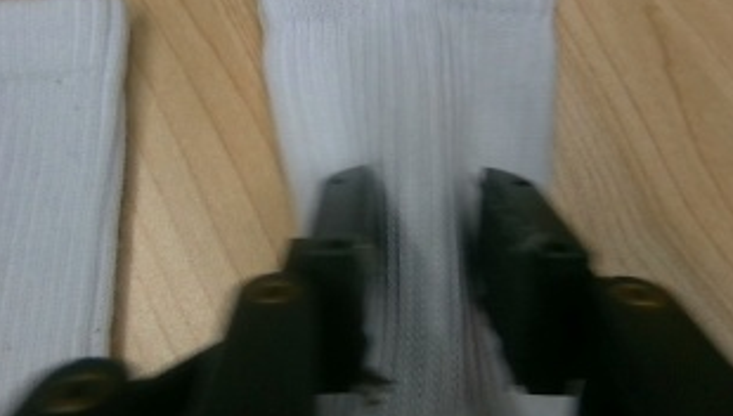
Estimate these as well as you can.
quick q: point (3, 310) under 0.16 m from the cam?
yes
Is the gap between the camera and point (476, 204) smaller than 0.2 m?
yes
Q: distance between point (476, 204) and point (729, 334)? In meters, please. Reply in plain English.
Close to 0.065 m.
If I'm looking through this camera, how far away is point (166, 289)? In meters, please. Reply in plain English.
Point (166, 289) sits about 0.112 m away.
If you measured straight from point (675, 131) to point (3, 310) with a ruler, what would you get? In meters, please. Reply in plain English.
The distance is about 0.153 m.
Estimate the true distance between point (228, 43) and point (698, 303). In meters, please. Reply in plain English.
Approximately 0.122 m.
